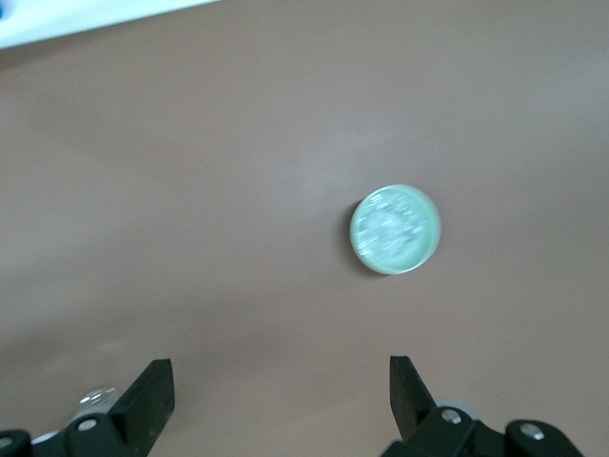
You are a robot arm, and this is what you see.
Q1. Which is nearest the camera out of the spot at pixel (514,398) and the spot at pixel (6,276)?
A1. the spot at pixel (6,276)

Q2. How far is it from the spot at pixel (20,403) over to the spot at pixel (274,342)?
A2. approx 39.6 cm

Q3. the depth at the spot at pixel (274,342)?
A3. About 60.1 cm.

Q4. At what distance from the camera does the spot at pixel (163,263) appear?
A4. 58.1 cm or so.

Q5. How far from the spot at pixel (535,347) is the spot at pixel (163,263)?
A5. Roughly 65.7 cm in a straight line.

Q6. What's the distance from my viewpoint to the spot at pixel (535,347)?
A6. Estimated at 64.9 cm.

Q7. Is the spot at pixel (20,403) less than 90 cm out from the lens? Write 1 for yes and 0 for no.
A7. 1

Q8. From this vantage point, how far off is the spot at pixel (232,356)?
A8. 59.4 cm or so.

